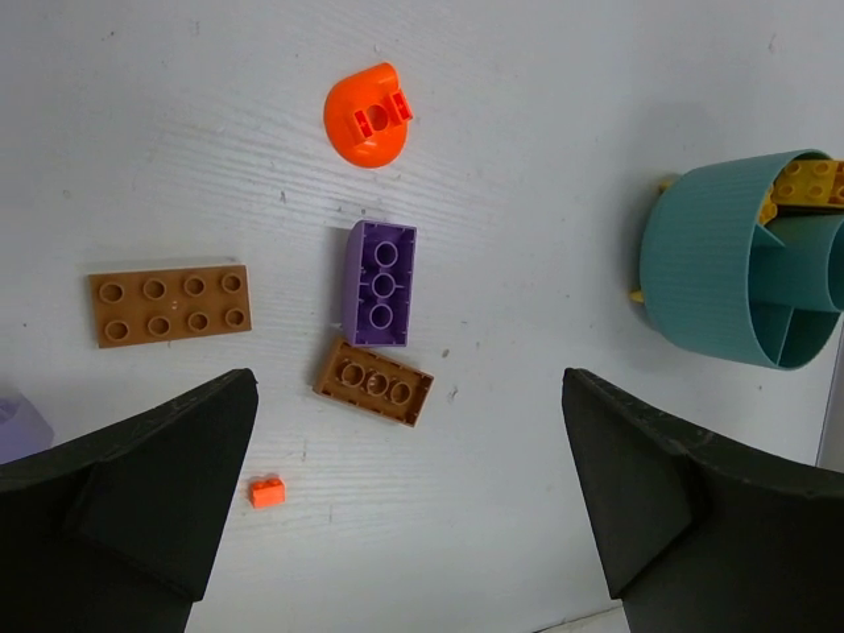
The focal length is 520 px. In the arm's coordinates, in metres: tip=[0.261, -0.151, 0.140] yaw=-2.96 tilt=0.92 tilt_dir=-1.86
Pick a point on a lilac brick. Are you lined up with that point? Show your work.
Lilac brick: at (24, 431)
Where the gripper would land if lowered vertically: (280, 334)
Gap right in the picture: about -0.104 m
Gap up in the picture: about -0.027 m
Picture right, in the arm's axes = (cos(yaw), sin(yaw)) = (cos(-2.96), sin(-2.96)) = (-0.984, -0.181)
Picture up, in the arm's axes = (-sin(yaw), cos(yaw)) = (0.181, -0.984)
Move = gap right * picture right + gap up * picture up = -0.104 * (-0.984, -0.181) + (-0.027) * (0.181, -0.984) = (0.097, 0.045) m
Target = tip + move = (0.261, -0.151) + (0.097, 0.045) = (0.358, -0.106) m
Length of the move = sqrt(0.097^2 + 0.045^2) = 0.107 m
Lined up (within 0.02 m)? 0.107 >= 0.02, so no
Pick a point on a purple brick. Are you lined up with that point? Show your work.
Purple brick: at (379, 249)
Where the gripper would land if lowered vertically: (280, 334)
Gap right in the picture: about 0.049 m
Gap up in the picture: about 0.042 m
Picture right, in the arm's axes = (cos(yaw), sin(yaw)) = (cos(-2.96), sin(-2.96)) = (-0.984, -0.181)
Picture up, in the arm's axes = (-sin(yaw), cos(yaw)) = (0.181, -0.984)
Move = gap right * picture right + gap up * picture up = 0.049 * (-0.984, -0.181) + 0.042 * (0.181, -0.984) = (-0.041, -0.050) m
Target = tip + move = (0.261, -0.151) + (-0.041, -0.050) = (0.220, -0.201) m
Length of the move = sqrt((-0.041)^2 + (-0.050)^2) = 0.065 m
Lined up (within 0.02 m)? 0.065 >= 0.02, so no
